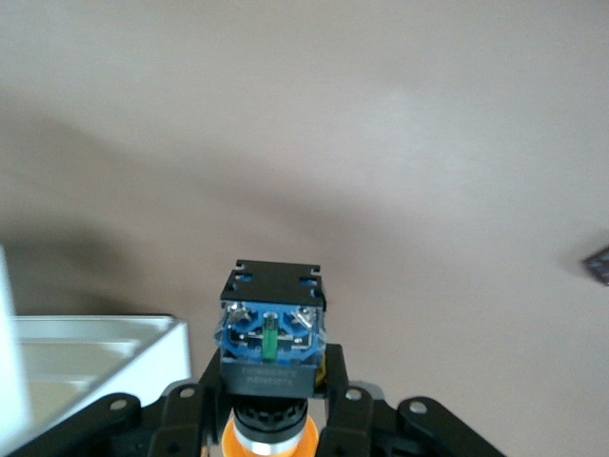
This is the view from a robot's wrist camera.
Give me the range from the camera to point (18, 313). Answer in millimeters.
Around 500 mm.

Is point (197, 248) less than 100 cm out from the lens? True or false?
True.

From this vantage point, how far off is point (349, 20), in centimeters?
Around 38.2 cm.

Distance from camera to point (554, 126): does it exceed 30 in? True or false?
False.

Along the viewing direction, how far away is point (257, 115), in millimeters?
Around 412 mm.

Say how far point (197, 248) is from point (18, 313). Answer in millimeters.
Around 283 mm.

